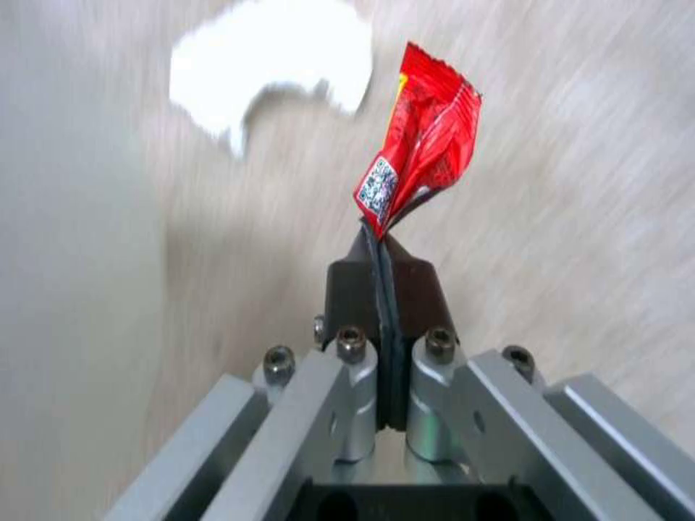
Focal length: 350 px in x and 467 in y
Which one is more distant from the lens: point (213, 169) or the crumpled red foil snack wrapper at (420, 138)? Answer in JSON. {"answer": "point (213, 169)"}
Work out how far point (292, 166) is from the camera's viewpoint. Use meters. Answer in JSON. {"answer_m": 0.301}
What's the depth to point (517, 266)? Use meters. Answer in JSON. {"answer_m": 0.281}
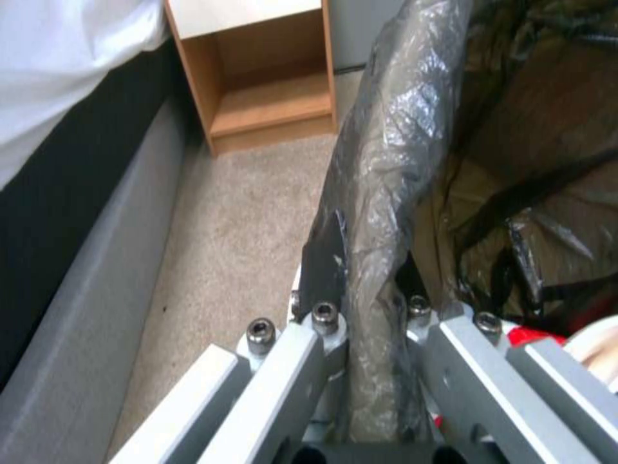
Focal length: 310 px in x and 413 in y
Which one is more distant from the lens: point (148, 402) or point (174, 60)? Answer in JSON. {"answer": "point (174, 60)"}
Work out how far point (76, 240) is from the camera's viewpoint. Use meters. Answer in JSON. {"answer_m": 0.509}
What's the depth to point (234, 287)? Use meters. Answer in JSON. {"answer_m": 0.675}
